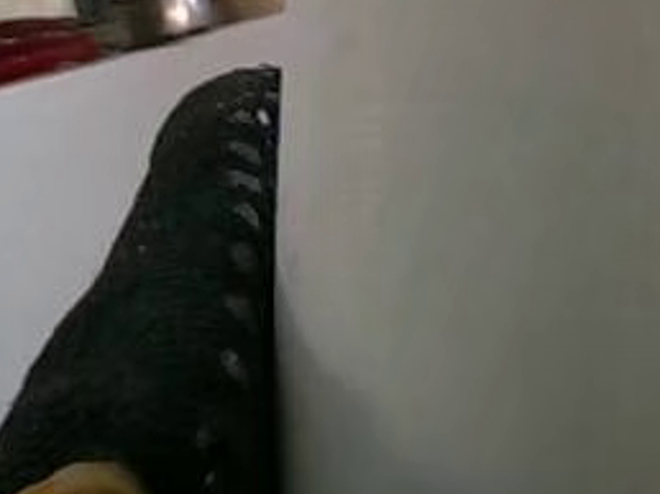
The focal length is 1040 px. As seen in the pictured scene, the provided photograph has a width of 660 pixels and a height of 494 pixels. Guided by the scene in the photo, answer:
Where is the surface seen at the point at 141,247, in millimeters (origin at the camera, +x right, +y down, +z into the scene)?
(-12, 0, 69)

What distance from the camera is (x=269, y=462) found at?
6.6 cm

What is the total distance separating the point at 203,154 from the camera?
73mm

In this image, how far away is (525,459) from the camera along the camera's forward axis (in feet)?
0.19

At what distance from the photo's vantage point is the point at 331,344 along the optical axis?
2.45 inches

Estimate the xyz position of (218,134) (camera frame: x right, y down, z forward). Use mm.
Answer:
(-8, -8, 74)

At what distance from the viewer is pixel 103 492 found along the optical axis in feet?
0.20

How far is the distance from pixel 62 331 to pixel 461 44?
1.26 inches

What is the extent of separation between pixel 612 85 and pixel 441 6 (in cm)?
1.0

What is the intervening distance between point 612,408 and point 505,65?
20 mm

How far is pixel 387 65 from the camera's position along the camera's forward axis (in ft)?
0.19

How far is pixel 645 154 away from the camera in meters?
0.06

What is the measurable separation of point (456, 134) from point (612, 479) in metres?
0.02

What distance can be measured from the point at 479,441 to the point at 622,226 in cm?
1.5

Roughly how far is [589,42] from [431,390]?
0.02 meters

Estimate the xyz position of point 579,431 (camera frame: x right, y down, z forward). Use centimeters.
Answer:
(1.4, 1.0, 5.9)

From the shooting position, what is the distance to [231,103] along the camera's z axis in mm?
77

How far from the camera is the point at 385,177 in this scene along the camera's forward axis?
5.8cm
